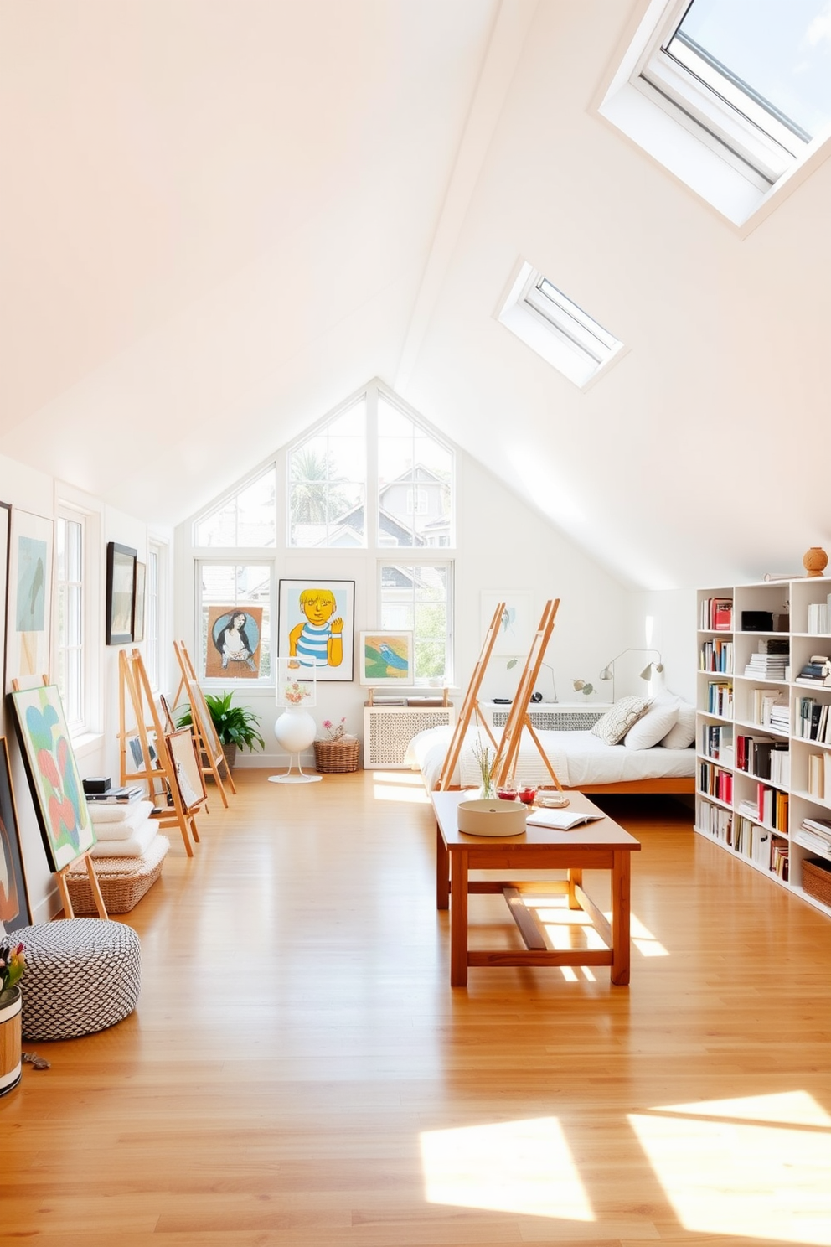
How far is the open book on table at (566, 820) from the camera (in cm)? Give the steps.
Opposite edges: (527, 816), (598, 820)
True span ≈ 30.5 cm
Apparent span = √((598 - 527)² + (820 - 816)²) = 71 px
Focal length ≈ 940 px
Depth = focal length · true span / apparent span = 940 · 30.5 / 71 = 403.8 cm
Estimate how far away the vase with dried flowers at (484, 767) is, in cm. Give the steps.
Opposite edges: (478, 737), (490, 799)
True span ≈ 27.8 cm
Apparent span = √((490 - 478)² + (799 - 737)²) = 63 px
Depth = focal length · true span / apparent span = 940 · 27.8 / 63 = 414.8 cm
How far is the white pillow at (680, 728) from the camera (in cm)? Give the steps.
Opposite edges: (692, 706), (670, 749)
True span ≈ 35.3 cm
Apparent span = √((692 - 670)² + (749 - 706)²) = 48 px
Depth = focal length · true span / apparent span = 940 · 35.3 / 48 = 691.3 cm
